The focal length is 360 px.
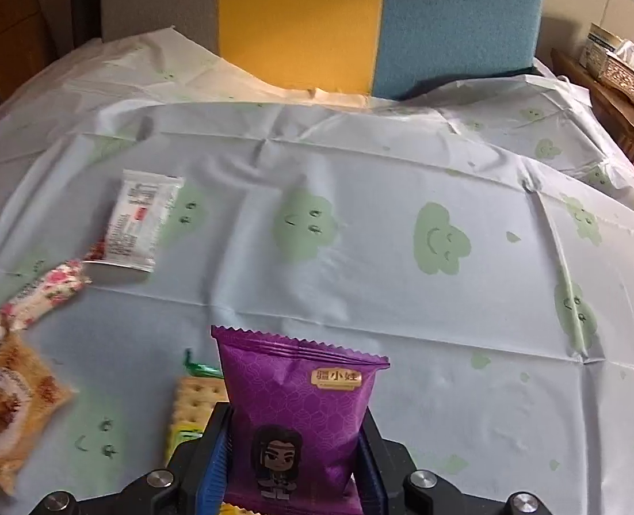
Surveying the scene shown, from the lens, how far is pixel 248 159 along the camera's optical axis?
0.286 metres

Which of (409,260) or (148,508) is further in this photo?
(409,260)

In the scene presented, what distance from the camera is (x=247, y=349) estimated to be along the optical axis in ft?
0.336

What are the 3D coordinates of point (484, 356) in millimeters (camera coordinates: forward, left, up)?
(192, -103, -56)

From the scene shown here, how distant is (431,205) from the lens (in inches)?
10.52

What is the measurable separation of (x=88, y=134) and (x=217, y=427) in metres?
0.343

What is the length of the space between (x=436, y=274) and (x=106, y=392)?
0.217 m

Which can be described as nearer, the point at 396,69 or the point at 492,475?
the point at 492,475

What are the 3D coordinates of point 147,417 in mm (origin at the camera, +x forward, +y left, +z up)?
(156, 89, -82)

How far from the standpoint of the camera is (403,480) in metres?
0.072

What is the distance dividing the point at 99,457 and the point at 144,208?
0.555ft

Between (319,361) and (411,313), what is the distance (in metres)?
0.121

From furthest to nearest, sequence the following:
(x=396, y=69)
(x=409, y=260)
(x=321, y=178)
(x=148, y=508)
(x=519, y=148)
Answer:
(x=396, y=69)
(x=519, y=148)
(x=321, y=178)
(x=409, y=260)
(x=148, y=508)

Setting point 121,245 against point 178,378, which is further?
point 121,245

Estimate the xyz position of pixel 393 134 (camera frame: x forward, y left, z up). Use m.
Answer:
(0.324, -0.075, 0.121)

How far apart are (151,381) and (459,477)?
175 millimetres

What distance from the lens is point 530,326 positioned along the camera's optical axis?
20.6 cm

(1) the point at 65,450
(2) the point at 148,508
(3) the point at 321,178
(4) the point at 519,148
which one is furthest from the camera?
(4) the point at 519,148

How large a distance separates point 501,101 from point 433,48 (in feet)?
0.636

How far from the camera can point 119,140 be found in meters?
0.303

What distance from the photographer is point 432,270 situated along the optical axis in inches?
8.99

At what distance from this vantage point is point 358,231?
0.799 feet

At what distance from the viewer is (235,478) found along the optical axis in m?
0.091
